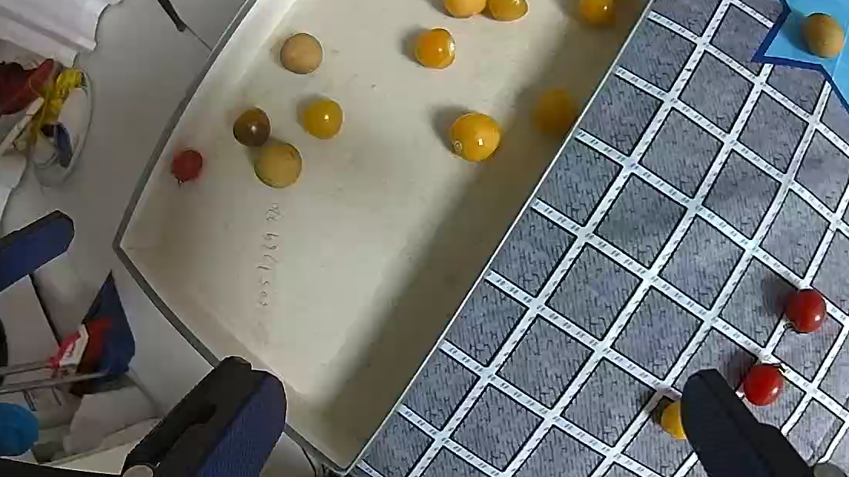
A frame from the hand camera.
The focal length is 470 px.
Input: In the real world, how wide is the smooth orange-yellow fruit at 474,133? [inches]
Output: 0.9in.
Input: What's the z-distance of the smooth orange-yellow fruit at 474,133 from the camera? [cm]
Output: 21.8cm.
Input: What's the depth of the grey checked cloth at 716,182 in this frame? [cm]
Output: 22.0cm.
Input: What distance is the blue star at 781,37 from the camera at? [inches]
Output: 8.6in.
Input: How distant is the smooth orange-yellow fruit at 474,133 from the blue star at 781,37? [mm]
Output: 193mm.
